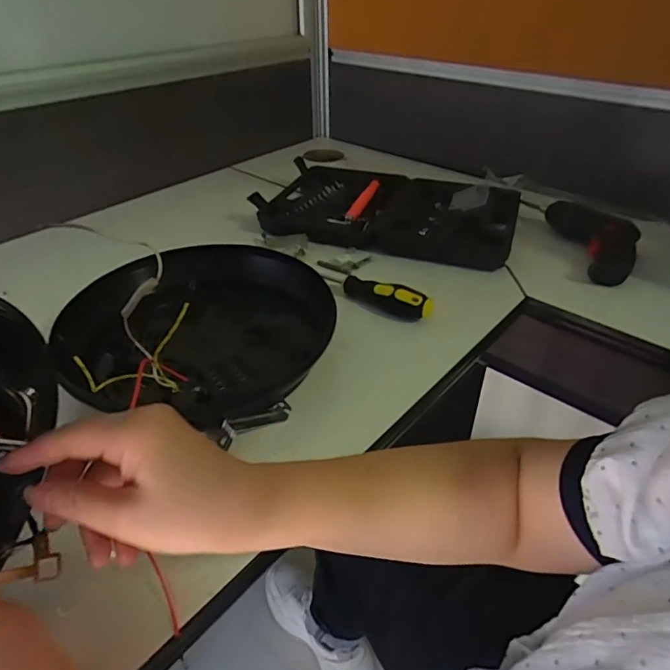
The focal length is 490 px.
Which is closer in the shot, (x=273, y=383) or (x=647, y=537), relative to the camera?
(x=647, y=537)

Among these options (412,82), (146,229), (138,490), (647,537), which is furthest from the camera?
(412,82)

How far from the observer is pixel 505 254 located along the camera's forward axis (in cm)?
57.4

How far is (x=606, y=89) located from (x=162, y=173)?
75.9 centimetres

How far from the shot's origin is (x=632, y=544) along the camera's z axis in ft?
0.833

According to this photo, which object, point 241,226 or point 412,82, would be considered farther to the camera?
point 412,82

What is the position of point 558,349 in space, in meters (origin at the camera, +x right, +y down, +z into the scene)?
(0.259, 0.017, 0.563)

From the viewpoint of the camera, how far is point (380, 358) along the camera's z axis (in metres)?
0.471

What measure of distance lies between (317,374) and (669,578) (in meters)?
0.303

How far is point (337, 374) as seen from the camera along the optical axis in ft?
1.530

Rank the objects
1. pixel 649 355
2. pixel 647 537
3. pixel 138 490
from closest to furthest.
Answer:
pixel 138 490 < pixel 647 537 < pixel 649 355

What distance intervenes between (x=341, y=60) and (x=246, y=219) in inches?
15.37

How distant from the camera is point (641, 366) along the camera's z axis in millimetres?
500

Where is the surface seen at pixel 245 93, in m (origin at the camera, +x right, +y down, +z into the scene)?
(-0.161, -0.434, 0.874)

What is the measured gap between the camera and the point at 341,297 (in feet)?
1.794

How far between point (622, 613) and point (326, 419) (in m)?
0.280

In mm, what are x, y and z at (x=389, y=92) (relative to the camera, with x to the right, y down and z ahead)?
(101, -445, 894)

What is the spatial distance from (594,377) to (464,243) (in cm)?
21.6

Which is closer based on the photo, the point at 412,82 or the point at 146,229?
the point at 146,229

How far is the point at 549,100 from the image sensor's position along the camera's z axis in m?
0.690

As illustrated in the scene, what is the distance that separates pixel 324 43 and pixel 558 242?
578 mm

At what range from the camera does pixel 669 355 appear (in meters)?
0.475

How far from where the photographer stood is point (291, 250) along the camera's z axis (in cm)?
62.3
